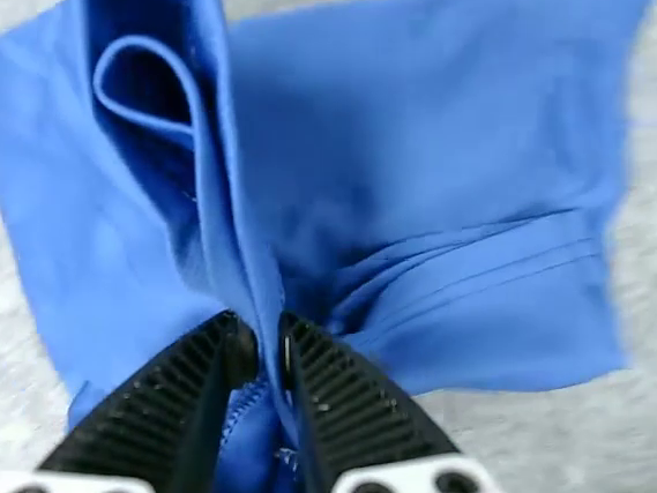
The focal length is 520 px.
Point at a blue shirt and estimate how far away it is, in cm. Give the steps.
Position in the image: (424, 171)
Endpoints: (10, 241), (605, 241)
Apparent size = 605 - 10 = 595 px
Physical size ≈ 22.4 cm
Distance = focal length * physical size / apparent size = 520 * 22.4 / 595 = 19.6 cm
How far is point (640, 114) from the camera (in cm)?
20.7
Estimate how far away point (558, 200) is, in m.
0.20
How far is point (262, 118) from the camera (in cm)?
18.8
